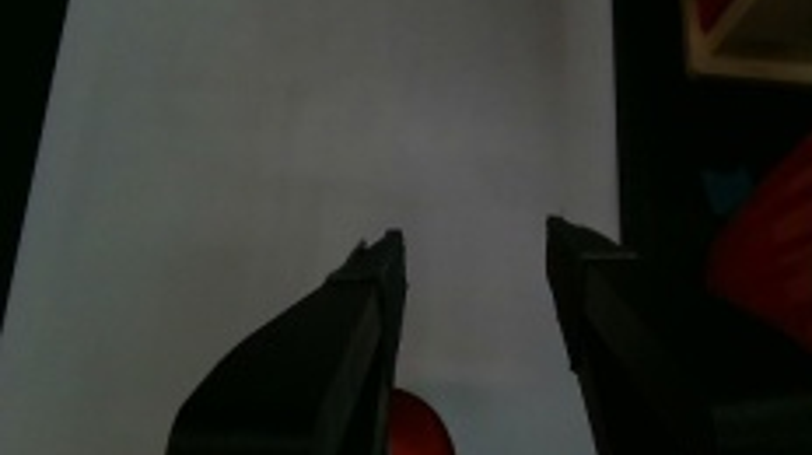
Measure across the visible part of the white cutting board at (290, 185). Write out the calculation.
True span ≈ 27.1 cm
Edges: (36, 185), (614, 185)
Span in the image = 614 - 36 = 578 px
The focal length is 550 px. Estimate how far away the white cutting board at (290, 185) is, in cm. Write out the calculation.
Distance = focal length · true span / span in the image = 550 · 27.1 / 578 = 25.8 cm
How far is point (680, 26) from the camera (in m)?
0.292
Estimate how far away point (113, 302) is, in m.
0.240
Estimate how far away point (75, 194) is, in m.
0.248
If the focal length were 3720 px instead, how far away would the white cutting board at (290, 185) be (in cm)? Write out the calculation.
Distance = focal length · true span / span in the image = 3720 · 27.1 / 578 = 174.4 cm
